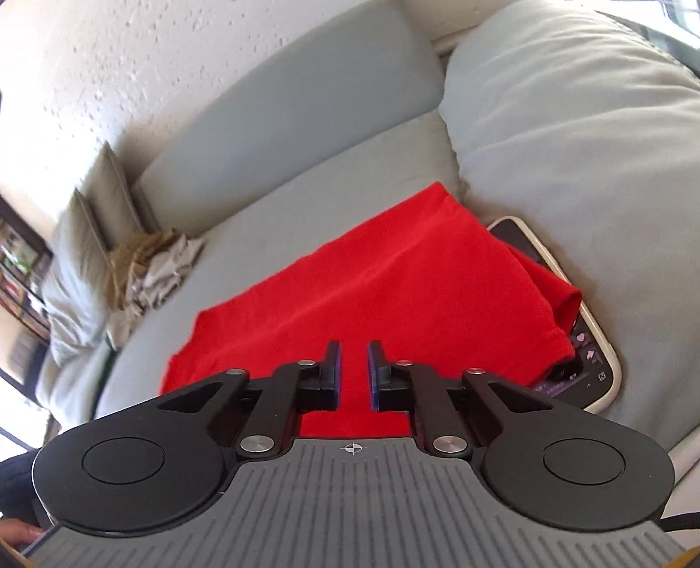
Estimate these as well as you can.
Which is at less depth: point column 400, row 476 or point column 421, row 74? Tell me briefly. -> Point column 400, row 476 is nearer.
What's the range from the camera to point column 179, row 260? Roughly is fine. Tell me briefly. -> That's 62 cm.
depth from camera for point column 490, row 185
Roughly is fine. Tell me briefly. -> Looks like 27 cm.
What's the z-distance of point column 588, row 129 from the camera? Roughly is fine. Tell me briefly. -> Roughly 18 cm from the viewpoint.
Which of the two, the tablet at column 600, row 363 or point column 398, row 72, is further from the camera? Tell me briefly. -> Farther: point column 398, row 72
